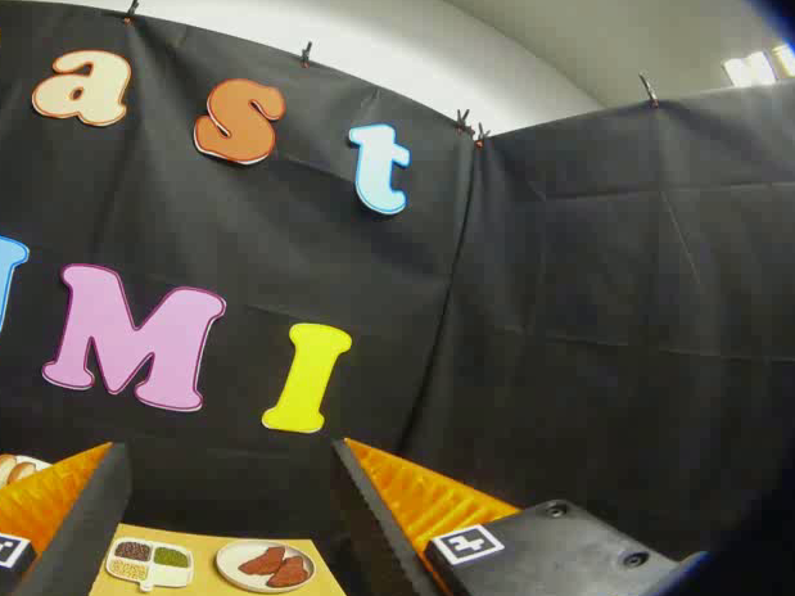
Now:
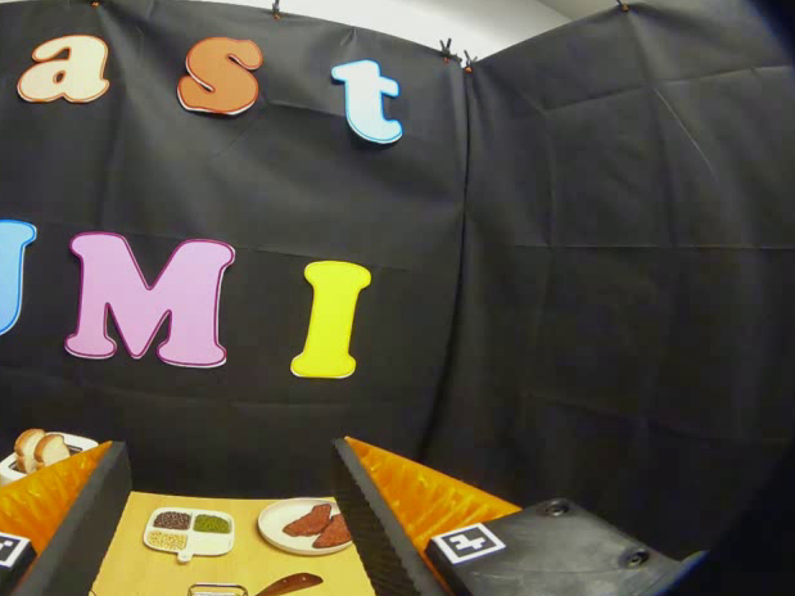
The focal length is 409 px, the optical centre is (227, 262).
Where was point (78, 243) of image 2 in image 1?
[71, 272]
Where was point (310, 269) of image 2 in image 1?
[295, 329]
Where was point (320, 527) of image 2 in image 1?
[274, 567]
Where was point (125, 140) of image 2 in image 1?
[133, 173]
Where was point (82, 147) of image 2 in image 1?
[88, 172]
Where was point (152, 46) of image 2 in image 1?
[175, 77]
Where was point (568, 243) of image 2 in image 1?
[544, 331]
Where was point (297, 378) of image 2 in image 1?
[266, 429]
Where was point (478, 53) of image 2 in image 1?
[492, 127]
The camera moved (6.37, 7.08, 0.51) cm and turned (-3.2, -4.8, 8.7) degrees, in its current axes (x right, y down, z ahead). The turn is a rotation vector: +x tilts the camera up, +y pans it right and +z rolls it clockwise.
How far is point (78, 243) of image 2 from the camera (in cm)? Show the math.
In image 1: (71, 272)
Lens distortion: too large to triangulate
Estimated depth ~ 84.5 cm
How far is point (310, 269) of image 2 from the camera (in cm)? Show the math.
In image 1: (295, 329)
Lens distortion: too large to triangulate
Estimated depth ~ 89.9 cm
